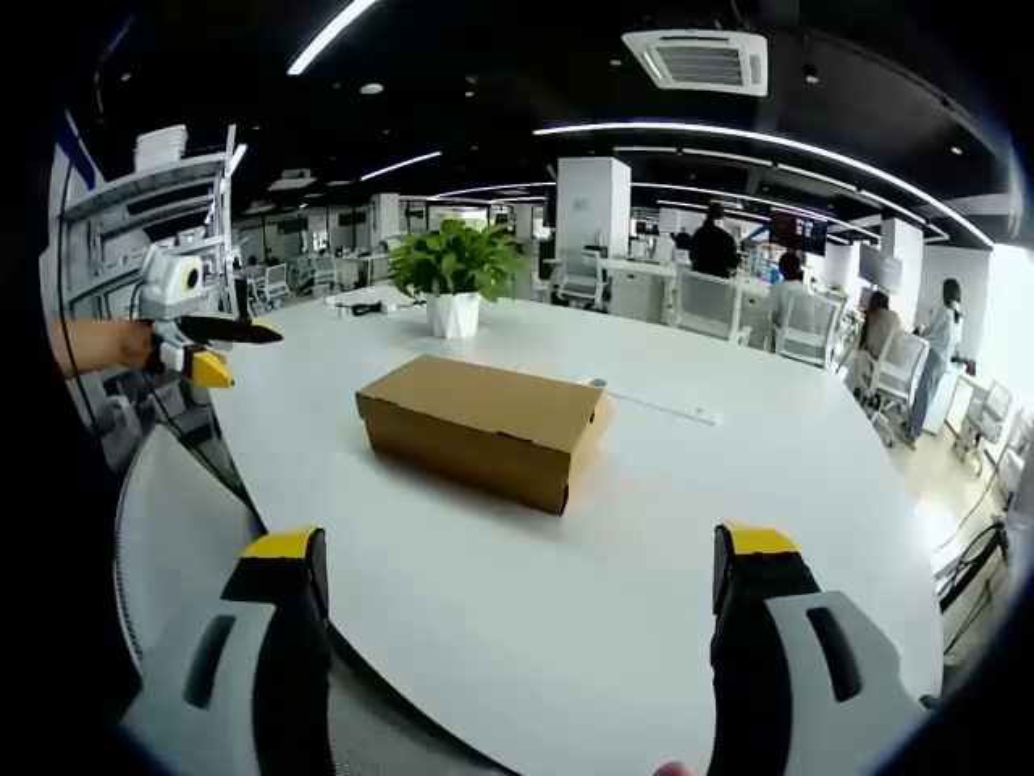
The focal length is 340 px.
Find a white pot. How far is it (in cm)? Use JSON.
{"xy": [449, 311], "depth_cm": 88.0}
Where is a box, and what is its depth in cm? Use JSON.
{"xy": [511, 435], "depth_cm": 34.3}
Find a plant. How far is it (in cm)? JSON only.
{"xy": [454, 259], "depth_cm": 77.3}
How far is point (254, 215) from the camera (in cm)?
461.4
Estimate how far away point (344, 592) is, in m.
0.248
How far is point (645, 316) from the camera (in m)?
3.161
